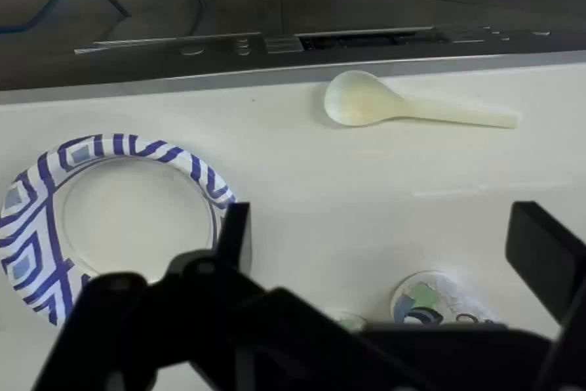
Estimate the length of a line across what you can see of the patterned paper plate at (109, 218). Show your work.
Real size ~ 14.7 cm
Edges: (2, 265), (205, 163)
Size in the image = sqrt((205 - 2)**2 + (265 - 163)**2) = 227 px
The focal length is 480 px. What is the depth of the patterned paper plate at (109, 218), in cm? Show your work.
Depth = focal length * real size / size in the image = 480 * 14.7 / 227 = 31.1 cm
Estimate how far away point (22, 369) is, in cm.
36.7
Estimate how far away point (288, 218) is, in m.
0.347
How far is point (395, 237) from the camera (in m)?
0.364
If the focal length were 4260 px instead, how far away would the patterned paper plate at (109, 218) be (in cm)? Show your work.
Depth = focal length * real size / size in the image = 4260 * 14.7 / 227 = 275.9 cm
